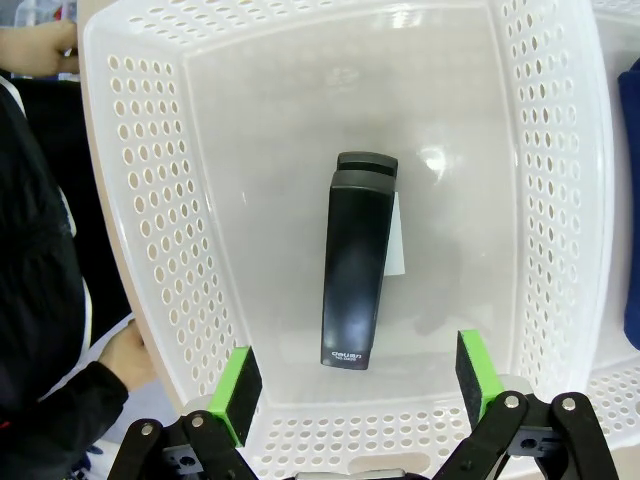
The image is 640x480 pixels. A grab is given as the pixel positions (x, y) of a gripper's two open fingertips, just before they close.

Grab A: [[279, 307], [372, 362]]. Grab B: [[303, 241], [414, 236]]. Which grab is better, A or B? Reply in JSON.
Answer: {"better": "B", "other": "off_balance"}

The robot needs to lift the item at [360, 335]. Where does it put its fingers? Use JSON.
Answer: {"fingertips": [[310, 253], [401, 264]]}

